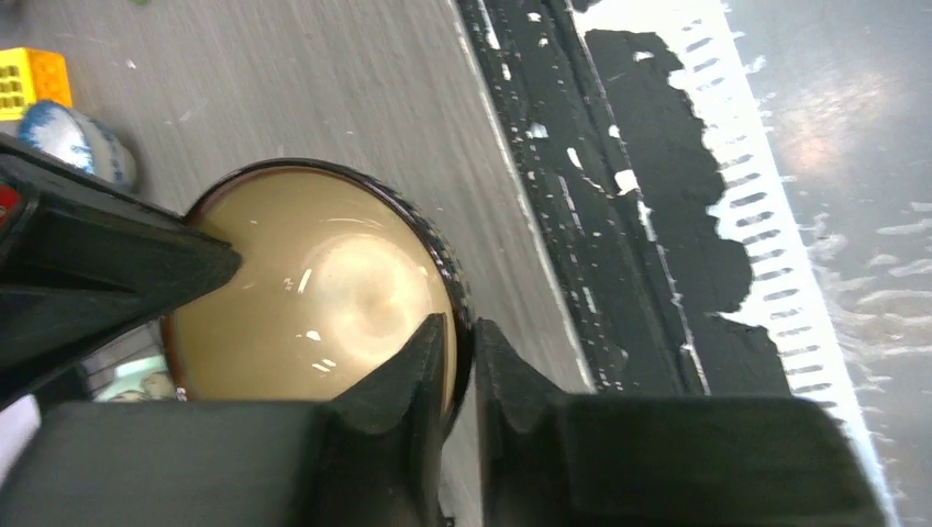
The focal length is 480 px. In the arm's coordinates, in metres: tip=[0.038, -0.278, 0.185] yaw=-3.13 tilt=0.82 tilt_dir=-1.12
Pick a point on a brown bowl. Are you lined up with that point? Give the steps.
Brown bowl: at (337, 286)
Going straight down, the gripper lands at: (573, 258)
Offset right in the picture: about -0.060 m
Offset up in the picture: about 0.005 m (as if seen from straight overhead; perspective puts the point's pixel below the landing spot)
Picture right, in the arm's axes = (cos(yaw), sin(yaw)) = (cos(-3.13), sin(-3.13)) = (-1.000, -0.012)
Picture up, in the arm's axes = (-sin(yaw), cos(yaw)) = (0.012, -1.000)
Move = offset right * picture right + offset up * picture up = -0.060 * (-1.000, -0.012) + 0.005 * (0.012, -1.000) = (0.060, -0.004) m
New position = tip + move = (0.038, -0.278) + (0.060, -0.004) = (0.098, -0.282) m
Distance to move = sqrt(0.060^2 + (-0.004)^2) = 0.060 m
Lined up (within 0.02 m)? 0.060 >= 0.02, so no
